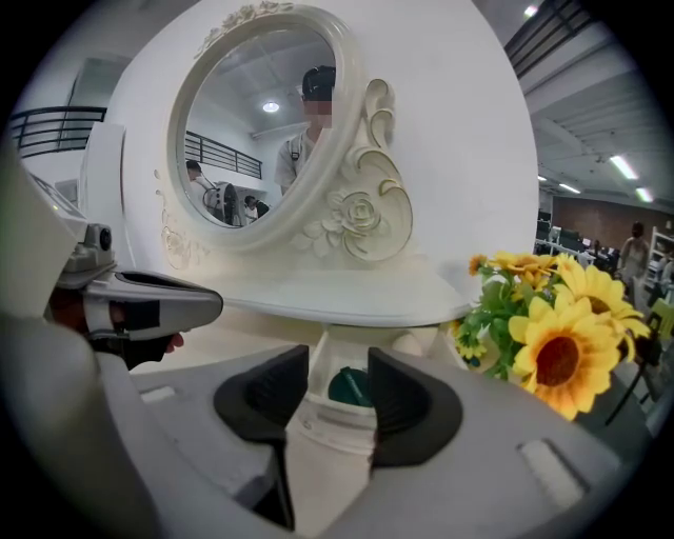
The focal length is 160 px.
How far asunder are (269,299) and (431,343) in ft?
0.713

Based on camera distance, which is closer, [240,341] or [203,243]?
[240,341]

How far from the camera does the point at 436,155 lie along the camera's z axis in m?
0.198

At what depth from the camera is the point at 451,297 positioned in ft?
0.559

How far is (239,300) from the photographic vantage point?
205 mm

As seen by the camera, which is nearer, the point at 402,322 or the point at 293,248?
the point at 402,322

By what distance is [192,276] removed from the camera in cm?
34.2

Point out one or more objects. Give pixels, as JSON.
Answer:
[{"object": "vanity drawer", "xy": [335, 419]}]

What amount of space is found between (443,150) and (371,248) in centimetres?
21.0

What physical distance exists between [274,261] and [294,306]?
15.1cm

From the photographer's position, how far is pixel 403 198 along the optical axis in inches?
8.73

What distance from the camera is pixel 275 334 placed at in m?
0.264

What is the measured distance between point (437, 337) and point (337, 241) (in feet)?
0.666

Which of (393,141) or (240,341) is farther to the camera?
(240,341)

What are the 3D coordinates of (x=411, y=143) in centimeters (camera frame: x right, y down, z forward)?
(11.4, -19.9, 19.6)

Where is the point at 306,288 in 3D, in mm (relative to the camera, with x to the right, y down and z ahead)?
(-46, 27, 231)

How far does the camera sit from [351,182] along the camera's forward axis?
229 millimetres

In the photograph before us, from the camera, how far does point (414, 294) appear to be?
0.628 ft
